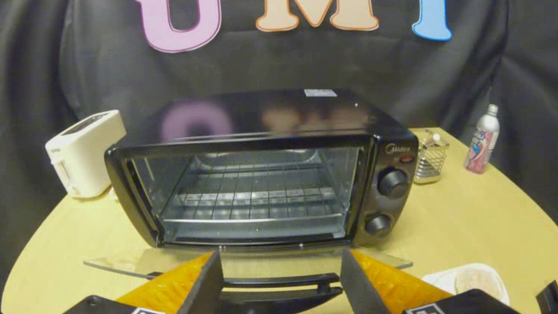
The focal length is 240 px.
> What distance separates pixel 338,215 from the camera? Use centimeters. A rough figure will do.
31 cm
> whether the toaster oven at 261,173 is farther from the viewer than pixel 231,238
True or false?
true
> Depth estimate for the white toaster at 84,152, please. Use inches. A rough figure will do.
15 in
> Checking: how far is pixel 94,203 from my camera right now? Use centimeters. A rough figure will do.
41 cm
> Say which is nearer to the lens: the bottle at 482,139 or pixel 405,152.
pixel 405,152
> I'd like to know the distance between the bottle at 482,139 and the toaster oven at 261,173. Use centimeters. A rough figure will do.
54 cm
